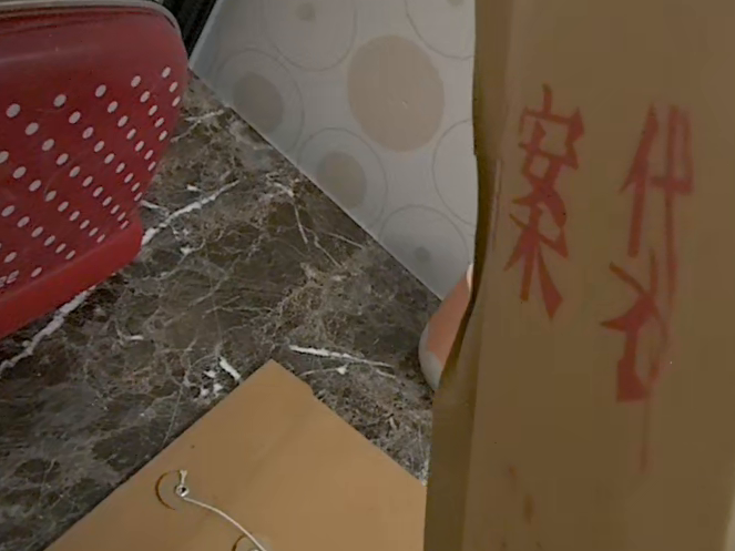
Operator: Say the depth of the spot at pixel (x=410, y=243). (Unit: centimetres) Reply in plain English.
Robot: 82.3 centimeters from the camera.
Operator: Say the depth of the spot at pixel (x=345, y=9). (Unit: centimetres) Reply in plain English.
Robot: It's roughly 77.9 centimeters from the lens.
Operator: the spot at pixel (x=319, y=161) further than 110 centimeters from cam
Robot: No
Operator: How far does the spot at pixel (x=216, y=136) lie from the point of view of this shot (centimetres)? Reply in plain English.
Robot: It's roughly 74.9 centimeters from the lens.
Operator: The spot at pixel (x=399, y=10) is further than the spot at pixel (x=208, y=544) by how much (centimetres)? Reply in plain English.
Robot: Roughly 27.3 centimeters farther from the camera.
